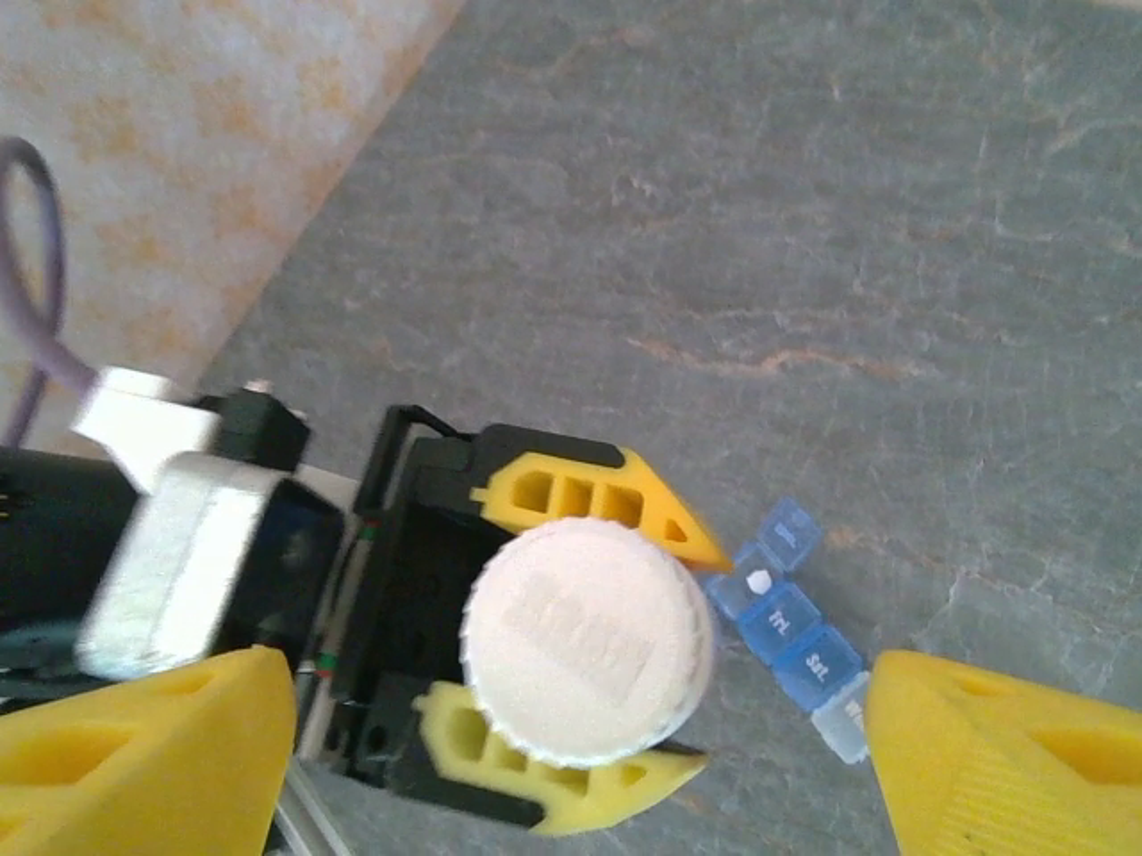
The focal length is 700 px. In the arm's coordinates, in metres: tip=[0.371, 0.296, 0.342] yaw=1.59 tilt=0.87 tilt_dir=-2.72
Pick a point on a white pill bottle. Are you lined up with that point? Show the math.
White pill bottle: at (589, 648)
Going straight down, the gripper lands at: (639, 679)
Offset right in the image: about -0.008 m
Offset up in the image: about 0.005 m
Image right, in the arm's axes = (cos(yaw), sin(yaw)) = (cos(1.59), sin(1.59)) = (-0.019, 1.000)
Image up, in the arm's axes = (-sin(yaw), cos(yaw)) = (-1.000, -0.019)
Move = offset right * image right + offset up * image up = -0.008 * (-0.019, 1.000) + 0.005 * (-1.000, -0.019) = (-0.005, -0.008) m
Goal = tip + move = (0.371, 0.296) + (-0.005, -0.008) = (0.366, 0.288) m
Distance to move = sqrt((-0.005)^2 + (-0.008)^2) = 0.009 m
Lined up (within 0.02 m)? 0.009 < 0.02, so yes
